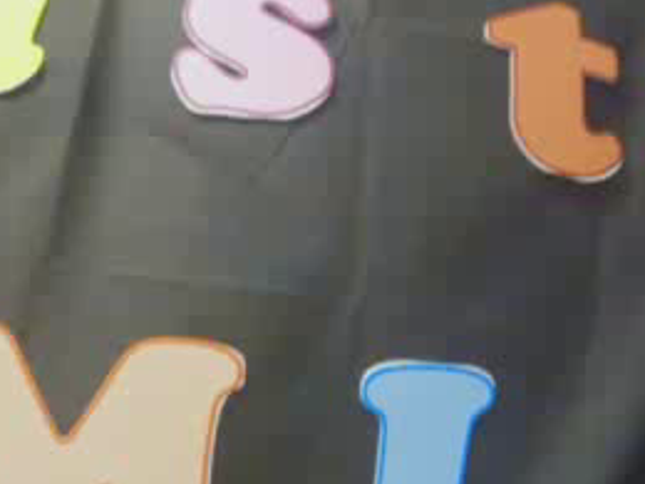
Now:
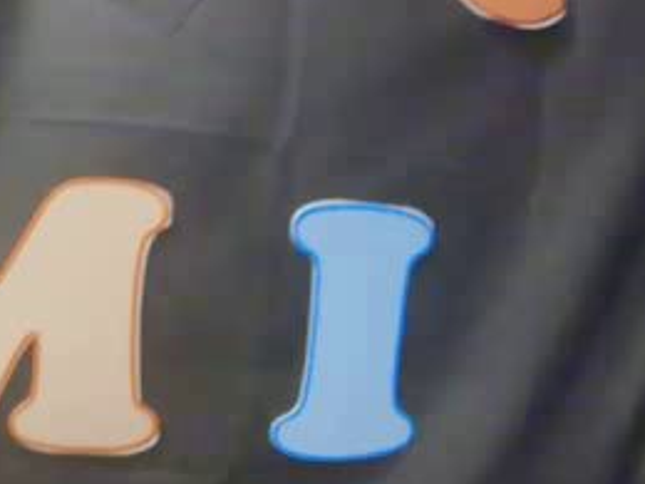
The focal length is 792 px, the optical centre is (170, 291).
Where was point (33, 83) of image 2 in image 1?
[109, 235]
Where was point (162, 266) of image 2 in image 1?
[234, 426]
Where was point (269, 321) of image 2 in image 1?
[336, 478]
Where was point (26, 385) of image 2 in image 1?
out of view
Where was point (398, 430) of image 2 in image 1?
out of view
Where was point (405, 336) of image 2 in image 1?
out of view
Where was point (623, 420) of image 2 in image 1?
out of view
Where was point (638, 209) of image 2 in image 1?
out of view
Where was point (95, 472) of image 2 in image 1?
out of view
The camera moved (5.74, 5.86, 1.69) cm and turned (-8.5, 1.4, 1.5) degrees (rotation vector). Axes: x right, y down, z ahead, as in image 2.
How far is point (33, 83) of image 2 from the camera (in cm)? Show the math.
Same point in image 1: (109, 235)
Lens distortion: too large to triangulate
Depth ~ 80.0 cm
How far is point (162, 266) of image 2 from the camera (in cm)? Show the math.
Same point in image 1: (234, 426)
Lens distortion: too large to triangulate
Depth ~ 79.8 cm
